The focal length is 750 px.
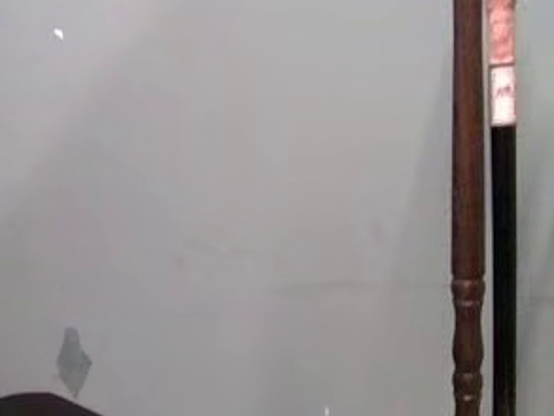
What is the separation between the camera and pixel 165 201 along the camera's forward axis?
1.968 ft

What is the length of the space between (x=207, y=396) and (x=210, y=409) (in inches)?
0.44

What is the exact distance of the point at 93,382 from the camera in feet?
2.344

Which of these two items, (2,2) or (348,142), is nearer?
(348,142)

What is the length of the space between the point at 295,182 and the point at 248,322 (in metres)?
0.117

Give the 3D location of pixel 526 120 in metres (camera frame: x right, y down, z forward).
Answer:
(0.122, -0.043, 0.398)

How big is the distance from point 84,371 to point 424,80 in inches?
18.17

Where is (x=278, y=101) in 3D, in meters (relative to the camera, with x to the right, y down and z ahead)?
(0.000, -0.070, 0.506)

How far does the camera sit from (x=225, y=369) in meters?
0.575

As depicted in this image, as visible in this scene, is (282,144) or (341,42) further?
(282,144)

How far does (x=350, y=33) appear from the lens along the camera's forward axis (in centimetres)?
46.2

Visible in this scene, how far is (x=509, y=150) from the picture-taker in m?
0.278

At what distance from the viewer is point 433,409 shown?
0.455 m

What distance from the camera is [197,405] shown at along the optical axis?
60.5cm

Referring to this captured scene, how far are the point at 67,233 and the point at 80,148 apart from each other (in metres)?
0.091

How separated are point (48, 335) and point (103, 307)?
0.397 ft

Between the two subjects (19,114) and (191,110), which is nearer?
(191,110)

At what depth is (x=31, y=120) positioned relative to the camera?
2.380 feet

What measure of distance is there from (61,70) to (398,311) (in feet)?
1.285

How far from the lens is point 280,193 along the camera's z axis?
0.515m

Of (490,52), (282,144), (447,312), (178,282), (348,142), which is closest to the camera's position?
(490,52)

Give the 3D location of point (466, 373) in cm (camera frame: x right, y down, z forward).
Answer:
(7.7, 6.9, 31.8)

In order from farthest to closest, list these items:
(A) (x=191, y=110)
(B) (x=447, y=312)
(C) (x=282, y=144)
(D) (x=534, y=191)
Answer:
(A) (x=191, y=110) > (C) (x=282, y=144) > (B) (x=447, y=312) > (D) (x=534, y=191)
